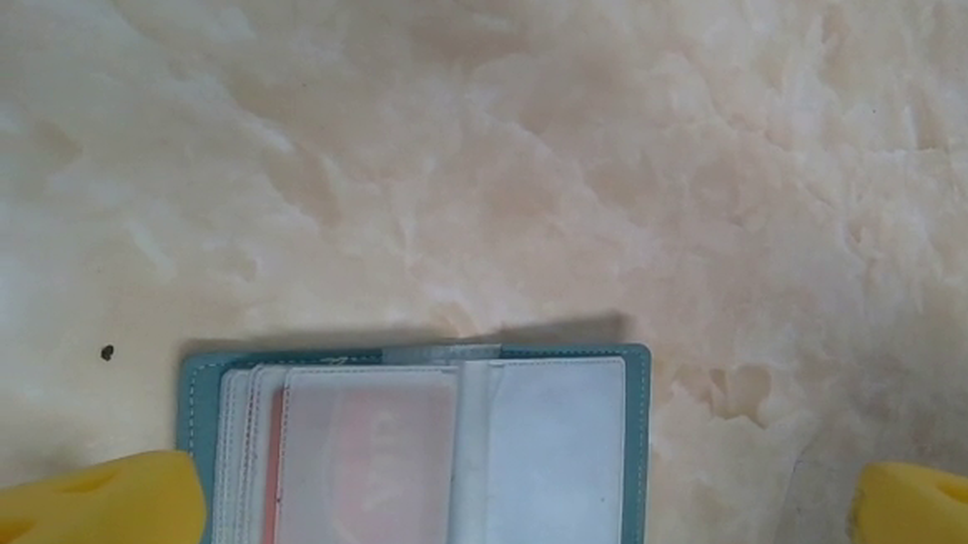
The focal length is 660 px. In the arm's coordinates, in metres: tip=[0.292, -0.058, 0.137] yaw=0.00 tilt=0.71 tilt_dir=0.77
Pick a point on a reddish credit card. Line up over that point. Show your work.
Reddish credit card: pixel (356, 496)
Going straight down, the gripper lands at: (321, 373)
Error right in the image ≈ 0.011 m
Error up in the image ≈ -0.038 m
Image right, in the arm's axes = (cos(yaw), sin(yaw)) = (cos(0.00), sin(0.00)) = (1.000, 0.000)
Image up, in the arm's axes = (-sin(yaw), cos(yaw)) = (0.000, 1.000)
Move = error right * image right + error up * image up = 0.011 * (1.000, 0.000) + (-0.038) * (0.000, 1.000) = (0.011, -0.038) m
Goal = tip + move = (0.292, -0.058) + (0.011, -0.038) = (0.303, -0.096) m
Length of the move = sqrt(0.011^2 + (-0.038)^2) = 0.040 m
Lined up to begin with (within 0.02 m)? 0.040 >= 0.02, so no
